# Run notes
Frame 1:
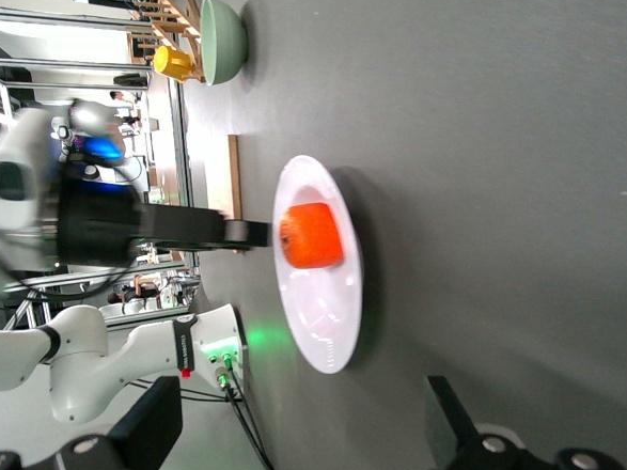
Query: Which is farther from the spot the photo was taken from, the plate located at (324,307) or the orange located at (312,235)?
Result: The plate
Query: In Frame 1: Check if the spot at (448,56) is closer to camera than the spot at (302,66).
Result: Yes
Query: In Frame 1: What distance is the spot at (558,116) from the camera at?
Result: Approximately 7.6 in
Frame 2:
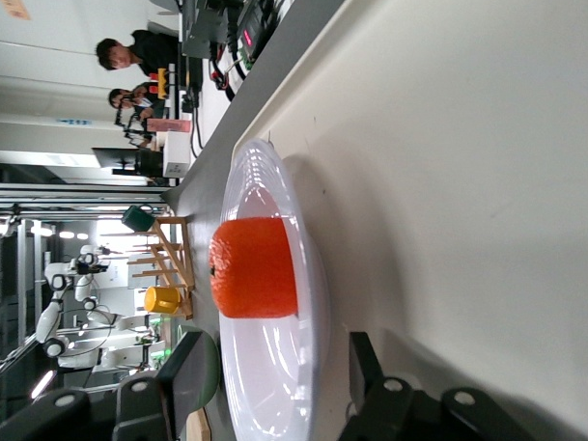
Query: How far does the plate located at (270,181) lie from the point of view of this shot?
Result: Approximately 8.1 in
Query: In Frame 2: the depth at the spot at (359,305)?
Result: Approximately 7.2 in
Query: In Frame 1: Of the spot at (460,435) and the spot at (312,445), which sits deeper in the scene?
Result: The spot at (312,445)
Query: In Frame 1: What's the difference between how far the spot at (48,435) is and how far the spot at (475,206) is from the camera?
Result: Approximately 23.5 in
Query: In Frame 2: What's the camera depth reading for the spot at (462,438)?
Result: Approximately 3.6 in
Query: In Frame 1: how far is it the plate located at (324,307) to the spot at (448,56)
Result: Approximately 10.7 in
